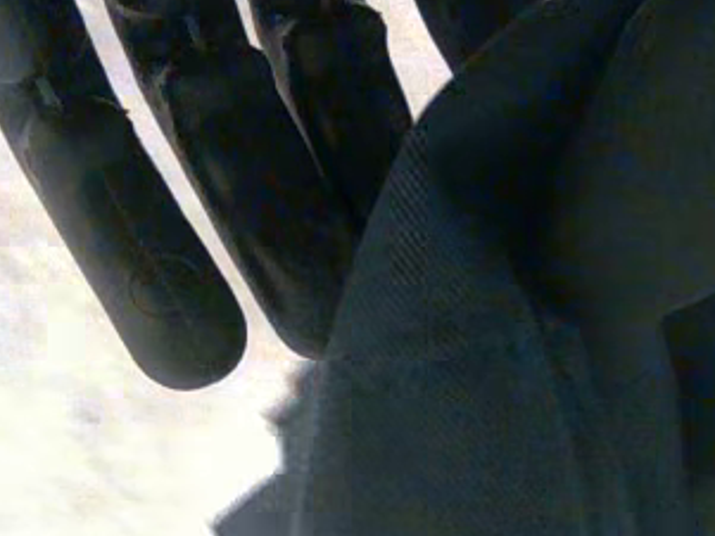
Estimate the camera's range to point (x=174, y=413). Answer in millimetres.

628

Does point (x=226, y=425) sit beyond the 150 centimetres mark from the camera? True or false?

false

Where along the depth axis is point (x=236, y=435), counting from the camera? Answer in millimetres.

637

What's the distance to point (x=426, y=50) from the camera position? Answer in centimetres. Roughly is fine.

69

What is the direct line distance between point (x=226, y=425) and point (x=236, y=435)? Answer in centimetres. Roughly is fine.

1

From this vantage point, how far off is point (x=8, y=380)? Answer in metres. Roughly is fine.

0.60

